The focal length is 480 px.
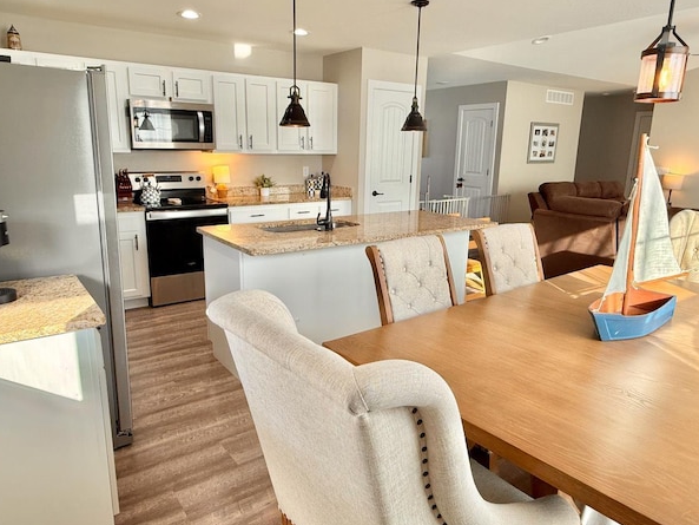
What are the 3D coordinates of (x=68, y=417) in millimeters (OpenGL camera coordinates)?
(-951, -524, -1626)

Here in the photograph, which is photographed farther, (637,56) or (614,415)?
(637,56)

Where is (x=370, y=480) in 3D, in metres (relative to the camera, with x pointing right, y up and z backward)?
(0.03, -0.35, -0.78)

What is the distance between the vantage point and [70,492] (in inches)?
65.6

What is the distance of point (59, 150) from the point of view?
1940mm

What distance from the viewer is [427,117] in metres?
8.97

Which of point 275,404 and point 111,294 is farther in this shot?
point 111,294

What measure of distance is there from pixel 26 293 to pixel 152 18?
3.09 metres

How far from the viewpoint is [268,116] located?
16.4 feet

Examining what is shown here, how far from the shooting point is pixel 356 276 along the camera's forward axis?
10.7 ft

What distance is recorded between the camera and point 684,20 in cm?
537

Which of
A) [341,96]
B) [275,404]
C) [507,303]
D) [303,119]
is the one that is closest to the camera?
[275,404]

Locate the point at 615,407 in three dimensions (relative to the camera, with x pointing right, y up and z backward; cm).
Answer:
(68, -37, -125)

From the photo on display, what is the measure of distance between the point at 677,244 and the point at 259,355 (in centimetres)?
302

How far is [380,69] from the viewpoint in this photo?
5.13 metres

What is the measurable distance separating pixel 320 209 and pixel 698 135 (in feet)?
18.5

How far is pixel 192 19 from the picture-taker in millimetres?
4013

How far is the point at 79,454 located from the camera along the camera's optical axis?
5.45 feet

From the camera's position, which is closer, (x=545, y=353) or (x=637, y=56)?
(x=545, y=353)

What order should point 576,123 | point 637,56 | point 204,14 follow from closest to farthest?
point 204,14 → point 637,56 → point 576,123

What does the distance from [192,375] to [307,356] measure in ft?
8.44

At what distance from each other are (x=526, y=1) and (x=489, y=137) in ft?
14.7

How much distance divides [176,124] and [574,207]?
4.19 m
